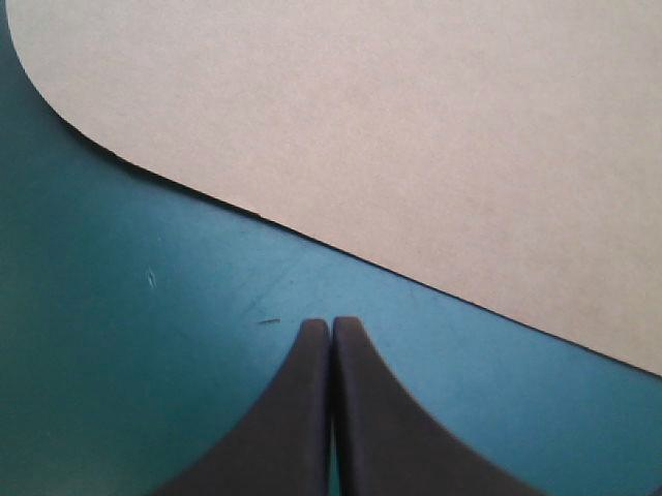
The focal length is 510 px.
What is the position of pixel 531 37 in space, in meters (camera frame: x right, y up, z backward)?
(0.101, 0.092, -0.255)

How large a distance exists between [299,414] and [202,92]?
194 millimetres

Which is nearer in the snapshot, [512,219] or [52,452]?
[52,452]

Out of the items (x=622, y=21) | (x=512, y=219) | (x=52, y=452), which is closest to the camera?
(x=52, y=452)

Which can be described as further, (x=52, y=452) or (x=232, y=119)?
(x=232, y=119)

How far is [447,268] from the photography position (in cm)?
21.4

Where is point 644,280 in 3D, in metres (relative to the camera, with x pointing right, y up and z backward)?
(0.132, -0.024, -0.215)

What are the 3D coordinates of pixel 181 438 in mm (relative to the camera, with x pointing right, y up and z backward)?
(-53, -79, -189)

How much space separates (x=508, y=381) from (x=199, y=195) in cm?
14.8

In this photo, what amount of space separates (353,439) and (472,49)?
22.5cm

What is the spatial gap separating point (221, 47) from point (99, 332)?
14.2 cm

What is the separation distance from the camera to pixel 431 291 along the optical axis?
0.212 meters

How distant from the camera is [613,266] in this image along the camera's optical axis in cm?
21.6

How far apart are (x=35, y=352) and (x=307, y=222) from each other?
117mm

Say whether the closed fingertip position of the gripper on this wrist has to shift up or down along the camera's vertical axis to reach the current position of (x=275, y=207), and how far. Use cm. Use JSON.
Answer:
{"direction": "up", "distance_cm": 3.8}

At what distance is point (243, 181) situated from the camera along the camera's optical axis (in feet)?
0.740

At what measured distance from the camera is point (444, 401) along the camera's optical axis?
19.7 cm

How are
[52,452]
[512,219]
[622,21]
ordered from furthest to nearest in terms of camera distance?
[622,21], [512,219], [52,452]

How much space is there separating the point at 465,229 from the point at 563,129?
70 mm

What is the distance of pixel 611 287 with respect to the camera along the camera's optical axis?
0.699ft

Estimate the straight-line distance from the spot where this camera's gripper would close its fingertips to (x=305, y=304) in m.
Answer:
0.088

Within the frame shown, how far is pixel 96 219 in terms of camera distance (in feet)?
0.713

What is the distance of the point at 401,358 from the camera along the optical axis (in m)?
0.202

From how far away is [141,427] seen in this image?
7.48 inches

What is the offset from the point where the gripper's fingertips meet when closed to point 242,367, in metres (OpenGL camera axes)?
(-0.034, -0.025, -0.078)

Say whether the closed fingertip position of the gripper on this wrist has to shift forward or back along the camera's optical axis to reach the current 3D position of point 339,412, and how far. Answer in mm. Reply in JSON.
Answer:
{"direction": "back", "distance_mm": 24}

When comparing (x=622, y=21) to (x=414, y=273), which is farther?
(x=622, y=21)
